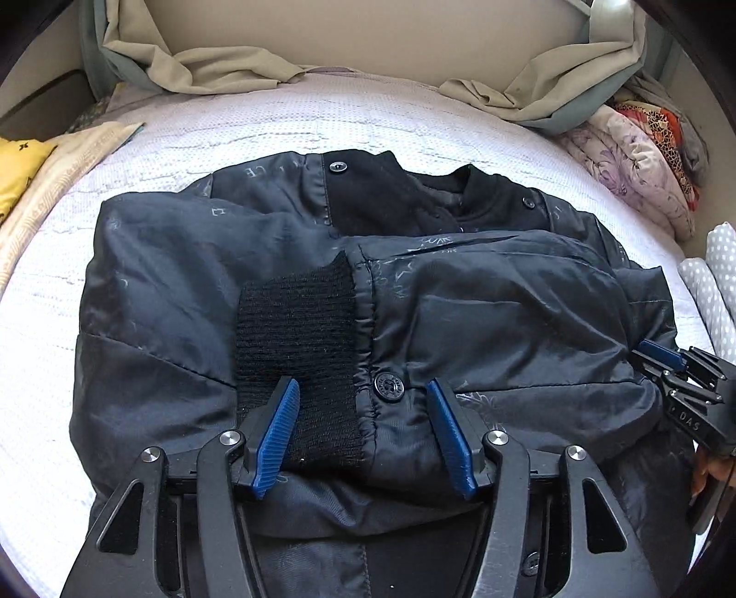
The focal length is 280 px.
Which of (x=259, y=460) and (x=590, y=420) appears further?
(x=590, y=420)

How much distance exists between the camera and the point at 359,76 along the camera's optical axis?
0.54 meters

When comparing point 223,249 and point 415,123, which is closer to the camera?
point 223,249

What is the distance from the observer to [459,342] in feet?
0.38

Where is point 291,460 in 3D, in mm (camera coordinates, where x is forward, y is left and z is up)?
(91, 24, -54)

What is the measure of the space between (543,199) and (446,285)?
8.64 inches

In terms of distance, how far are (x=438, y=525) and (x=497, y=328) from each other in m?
0.10

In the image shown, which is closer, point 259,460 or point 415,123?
point 259,460

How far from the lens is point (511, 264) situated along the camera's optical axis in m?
0.13

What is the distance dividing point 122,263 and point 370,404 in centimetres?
12.7

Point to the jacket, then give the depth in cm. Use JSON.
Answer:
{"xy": [183, 276], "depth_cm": 11.4}

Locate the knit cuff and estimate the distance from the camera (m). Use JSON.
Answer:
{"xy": [294, 331], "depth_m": 0.114}

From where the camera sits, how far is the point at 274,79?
41.0 centimetres

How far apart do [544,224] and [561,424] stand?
204 millimetres

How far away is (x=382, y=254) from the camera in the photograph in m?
0.13

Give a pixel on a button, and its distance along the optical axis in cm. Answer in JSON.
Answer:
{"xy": [388, 385], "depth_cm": 10.8}

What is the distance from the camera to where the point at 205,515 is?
0.142 feet

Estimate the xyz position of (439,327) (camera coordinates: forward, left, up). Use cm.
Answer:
(11.8, -3.5, -0.6)

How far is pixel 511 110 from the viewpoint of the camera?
0.51 metres

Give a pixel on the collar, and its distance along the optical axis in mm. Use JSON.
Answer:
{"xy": [487, 203], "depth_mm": 237}

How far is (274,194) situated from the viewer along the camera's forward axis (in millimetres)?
186
